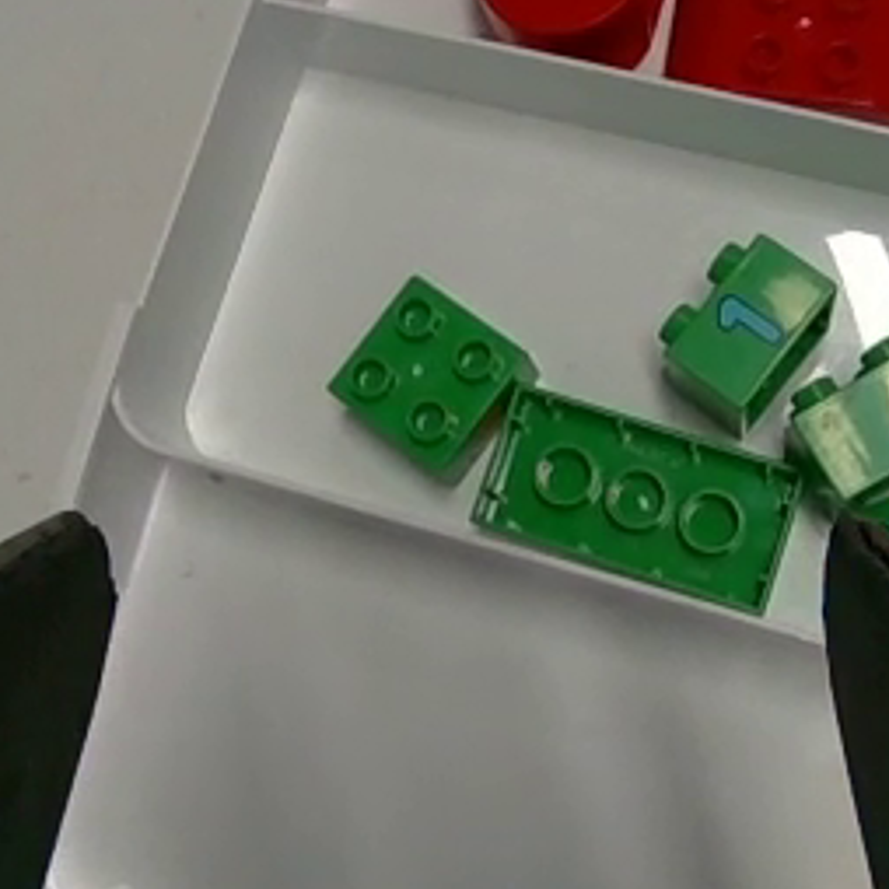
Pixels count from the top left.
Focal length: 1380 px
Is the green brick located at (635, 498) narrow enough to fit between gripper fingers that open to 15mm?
No.
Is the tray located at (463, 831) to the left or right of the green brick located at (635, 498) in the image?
Left.
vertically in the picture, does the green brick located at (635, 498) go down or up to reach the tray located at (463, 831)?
Down.
